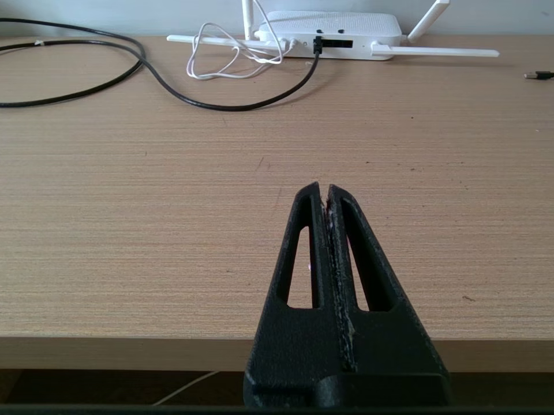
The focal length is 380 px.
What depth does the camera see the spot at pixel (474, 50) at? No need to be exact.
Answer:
From the viewpoint of this photo, the spot at pixel (474, 50) is 46 cm away.
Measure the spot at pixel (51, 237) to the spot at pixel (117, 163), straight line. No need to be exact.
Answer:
The spot at pixel (51, 237) and the spot at pixel (117, 163) sit about 8 cm from each other.
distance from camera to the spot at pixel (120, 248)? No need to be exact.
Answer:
The range from the camera to the spot at pixel (120, 248) is 25 cm.
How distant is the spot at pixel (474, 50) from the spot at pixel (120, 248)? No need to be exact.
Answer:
Measured point to point, the spot at pixel (120, 248) and the spot at pixel (474, 50) are 46 cm apart.
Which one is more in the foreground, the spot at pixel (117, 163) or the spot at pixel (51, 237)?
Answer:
Comparing the spot at pixel (117, 163) and the spot at pixel (51, 237), the smaller distance from the camera belongs to the spot at pixel (51, 237).
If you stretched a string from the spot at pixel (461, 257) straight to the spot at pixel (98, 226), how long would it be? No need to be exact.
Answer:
The spot at pixel (461, 257) and the spot at pixel (98, 226) are 25 cm apart.
